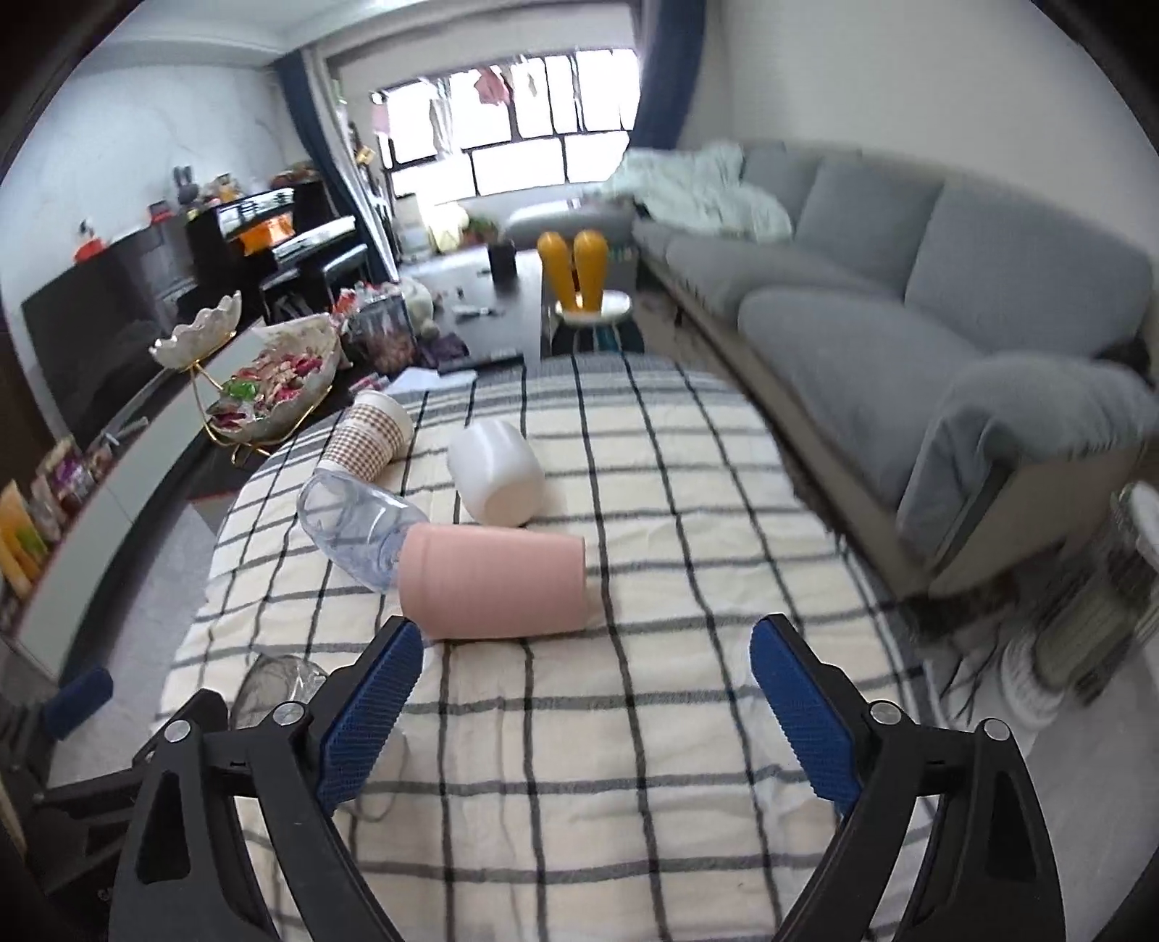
Planning a pinch grasp: is the pink cup seen at (464, 580) narrower than the 4in finger gap?
A. No
B. Yes
=> B
Report the depth value at the white cup seen at (492, 466).
A. 3in
B. 1in
C. 13in
D. 6in
=> C
How far into the scene is the cloth seen at (609, 780), counting from the camera?
A. 8in
B. 5in
C. 3in
D. 4in
=> A
What distance separates the pink cup seen at (464, 580) from the camera?
A. 2in
B. 5in
C. 9in
=> C
